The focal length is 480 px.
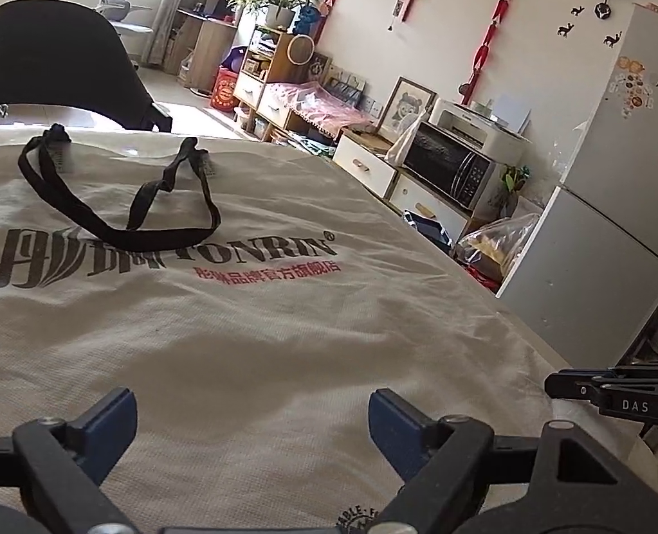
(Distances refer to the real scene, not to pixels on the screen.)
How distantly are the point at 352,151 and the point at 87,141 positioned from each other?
2.34m

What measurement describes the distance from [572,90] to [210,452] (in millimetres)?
2391

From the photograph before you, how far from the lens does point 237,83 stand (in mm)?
3550

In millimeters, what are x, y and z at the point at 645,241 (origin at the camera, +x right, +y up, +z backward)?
(1064, 93, -1339)

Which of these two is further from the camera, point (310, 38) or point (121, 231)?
point (310, 38)

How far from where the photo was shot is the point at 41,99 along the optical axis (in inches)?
36.73

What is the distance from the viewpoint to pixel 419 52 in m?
2.65

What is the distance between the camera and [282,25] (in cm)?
330.2

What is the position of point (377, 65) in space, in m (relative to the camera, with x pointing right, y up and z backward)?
(0.344, 1.293, -2.902)

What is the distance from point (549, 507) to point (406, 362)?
0.23 meters

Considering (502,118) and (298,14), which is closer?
(502,118)

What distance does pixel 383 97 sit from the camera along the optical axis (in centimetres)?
289.0

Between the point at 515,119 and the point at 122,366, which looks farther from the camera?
the point at 515,119

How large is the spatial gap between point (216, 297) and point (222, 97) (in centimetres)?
386.9

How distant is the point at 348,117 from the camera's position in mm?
2845

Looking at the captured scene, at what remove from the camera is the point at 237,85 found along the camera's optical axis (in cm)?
354.9

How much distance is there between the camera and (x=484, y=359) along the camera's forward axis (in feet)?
1.11
